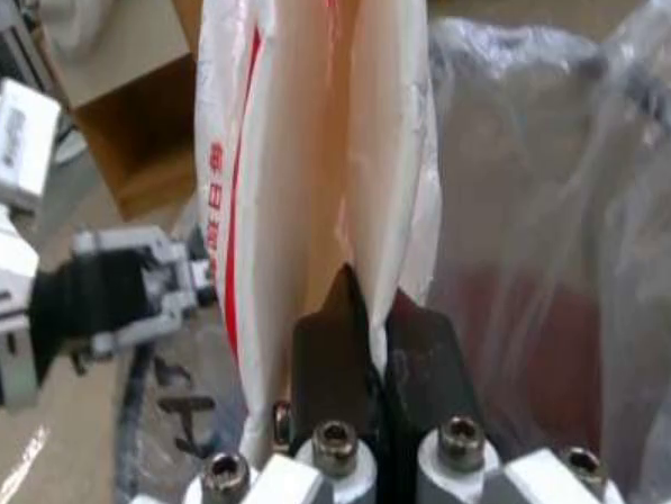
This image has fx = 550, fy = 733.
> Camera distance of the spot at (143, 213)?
1.55m
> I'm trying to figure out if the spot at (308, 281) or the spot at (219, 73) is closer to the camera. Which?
the spot at (308, 281)
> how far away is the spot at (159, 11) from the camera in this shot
1.28m
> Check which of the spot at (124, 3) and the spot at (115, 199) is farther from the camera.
the spot at (115, 199)
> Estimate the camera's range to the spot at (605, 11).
1.31m
